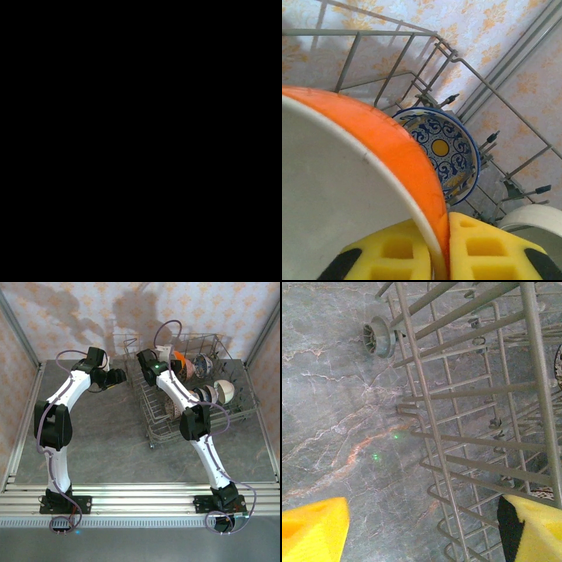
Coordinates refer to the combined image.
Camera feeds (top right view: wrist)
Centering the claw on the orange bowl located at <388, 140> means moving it 1.7 centimeters to the left and 4.0 centimeters up.
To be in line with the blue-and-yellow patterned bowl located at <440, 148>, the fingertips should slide 0.3 centimeters to the left.
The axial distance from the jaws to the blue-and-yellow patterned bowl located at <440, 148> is 19.2 centimeters.
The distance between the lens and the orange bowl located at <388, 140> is 7.2 centimeters.
